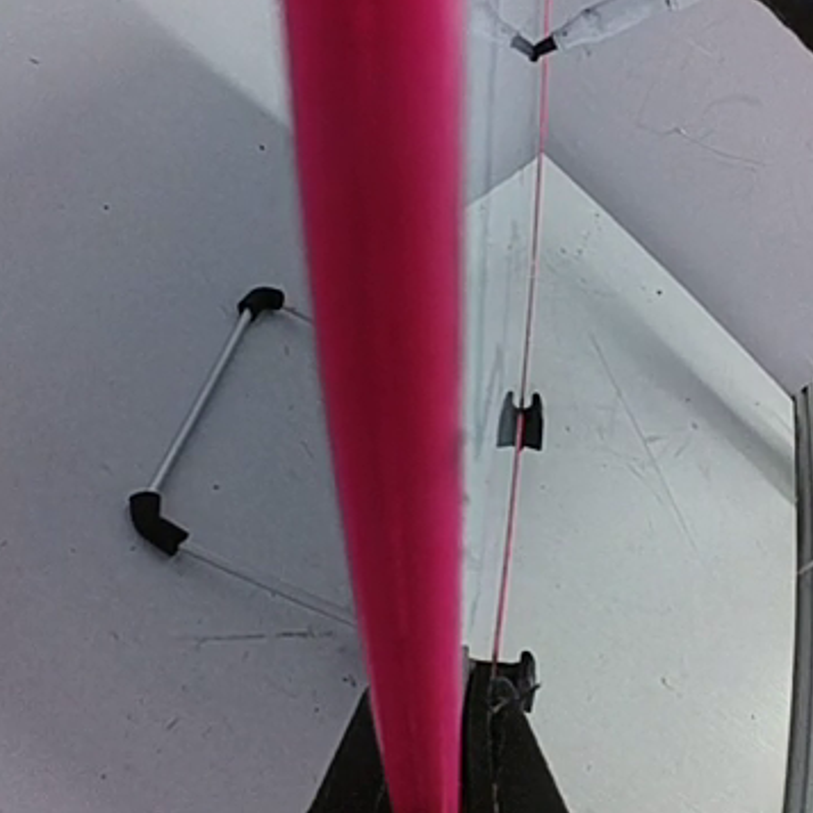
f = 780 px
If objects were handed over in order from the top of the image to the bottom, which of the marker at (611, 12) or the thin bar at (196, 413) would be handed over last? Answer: the thin bar
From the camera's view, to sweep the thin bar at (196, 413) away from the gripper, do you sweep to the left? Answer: yes
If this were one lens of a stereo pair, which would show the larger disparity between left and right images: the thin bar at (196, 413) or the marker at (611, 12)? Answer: the marker
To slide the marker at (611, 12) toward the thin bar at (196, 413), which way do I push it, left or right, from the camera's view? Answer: left
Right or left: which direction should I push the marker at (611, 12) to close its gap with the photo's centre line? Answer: left
